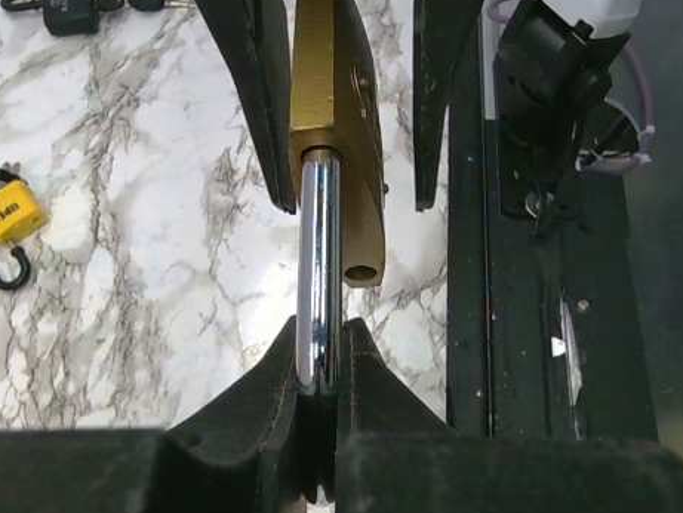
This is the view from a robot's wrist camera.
How much further away from here is the spot at (433, 212) than the spot at (356, 377), in cm? Answer in JSON.
Answer:
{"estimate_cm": 41.7}
